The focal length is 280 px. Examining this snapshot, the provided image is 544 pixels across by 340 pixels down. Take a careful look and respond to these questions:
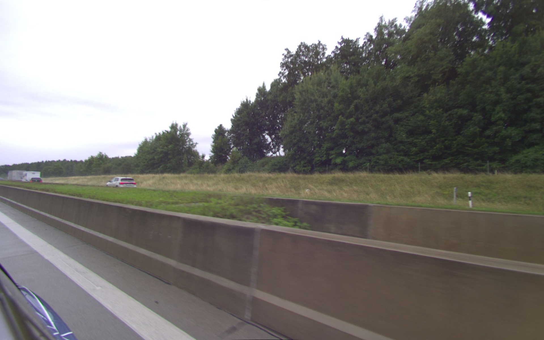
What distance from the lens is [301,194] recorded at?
29535mm

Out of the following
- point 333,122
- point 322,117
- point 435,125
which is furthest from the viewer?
point 322,117

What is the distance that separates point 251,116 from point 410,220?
62.2 m

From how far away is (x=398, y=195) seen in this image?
23.8m

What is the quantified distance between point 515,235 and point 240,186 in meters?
34.0

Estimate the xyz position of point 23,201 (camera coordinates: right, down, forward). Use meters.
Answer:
(-9.79, 1.25, 11.33)

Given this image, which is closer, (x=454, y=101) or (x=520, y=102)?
(x=520, y=102)

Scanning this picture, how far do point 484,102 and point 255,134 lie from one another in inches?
1705

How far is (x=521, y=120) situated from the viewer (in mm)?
28943

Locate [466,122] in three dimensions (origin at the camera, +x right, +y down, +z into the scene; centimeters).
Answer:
(2244, -510, 3190)

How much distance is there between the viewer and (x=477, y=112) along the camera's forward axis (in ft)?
104

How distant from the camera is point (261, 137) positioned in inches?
2530

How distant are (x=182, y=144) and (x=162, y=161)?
7.46 m

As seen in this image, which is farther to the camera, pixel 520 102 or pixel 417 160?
pixel 417 160

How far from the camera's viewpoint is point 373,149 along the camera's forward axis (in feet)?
124

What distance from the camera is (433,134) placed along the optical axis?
125 feet

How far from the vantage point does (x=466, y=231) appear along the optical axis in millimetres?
4064

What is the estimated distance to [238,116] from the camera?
6625 cm

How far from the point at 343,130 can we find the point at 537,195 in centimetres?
2606

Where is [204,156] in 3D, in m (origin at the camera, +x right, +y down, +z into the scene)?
(-15.03, -2.81, 67.12)

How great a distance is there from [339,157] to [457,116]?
1543 centimetres

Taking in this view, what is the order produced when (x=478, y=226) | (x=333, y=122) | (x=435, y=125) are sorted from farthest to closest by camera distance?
(x=333, y=122)
(x=435, y=125)
(x=478, y=226)

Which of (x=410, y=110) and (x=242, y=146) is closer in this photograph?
(x=410, y=110)
